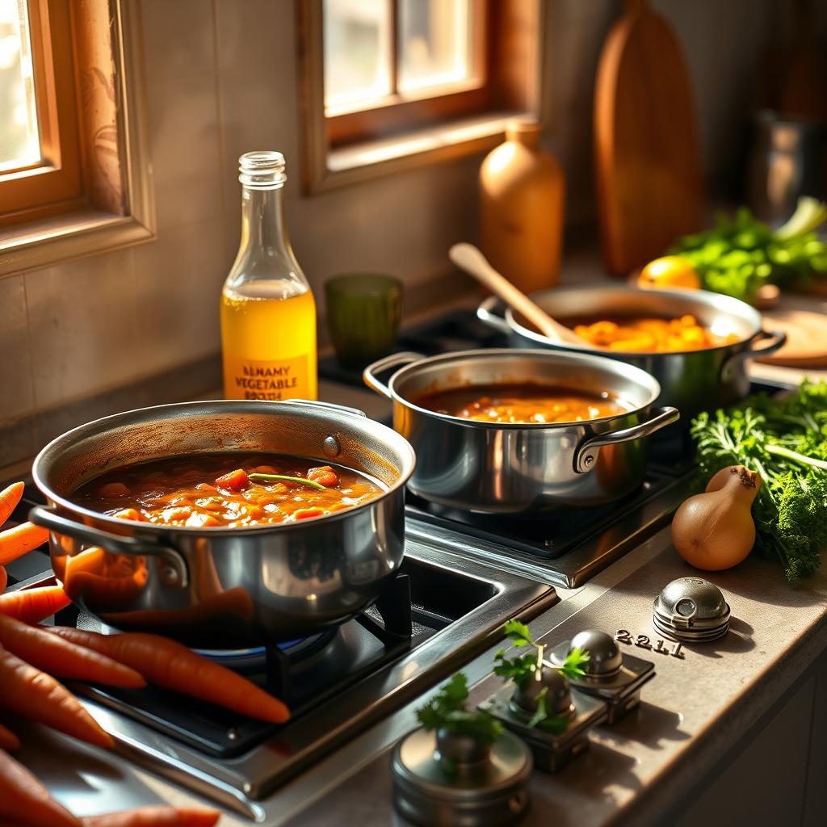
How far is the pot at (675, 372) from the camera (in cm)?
155.3
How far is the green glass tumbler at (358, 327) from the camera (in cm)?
168.5
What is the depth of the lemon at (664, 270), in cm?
192.4
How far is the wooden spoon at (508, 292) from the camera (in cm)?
164.8
